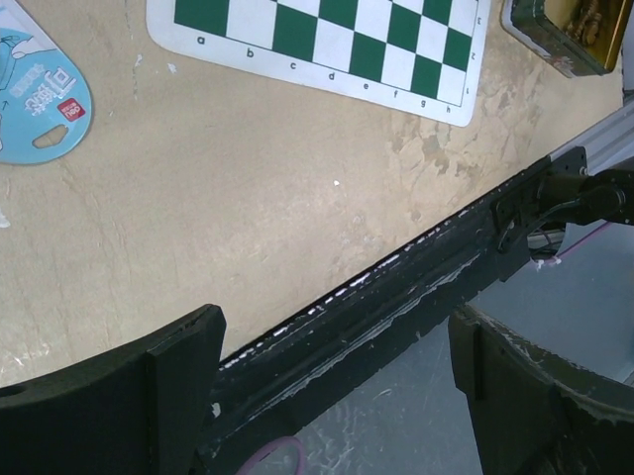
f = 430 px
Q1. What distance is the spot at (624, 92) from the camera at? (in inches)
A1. Roughly 25.7 inches.

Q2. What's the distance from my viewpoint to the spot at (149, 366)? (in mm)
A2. It's about 99 millimetres away.

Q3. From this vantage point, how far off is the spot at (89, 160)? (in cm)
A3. Around 30.9 centimetres.

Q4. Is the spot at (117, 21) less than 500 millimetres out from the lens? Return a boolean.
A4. True

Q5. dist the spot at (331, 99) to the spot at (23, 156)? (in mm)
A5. approx 232 millimetres

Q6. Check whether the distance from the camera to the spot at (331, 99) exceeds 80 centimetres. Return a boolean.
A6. False

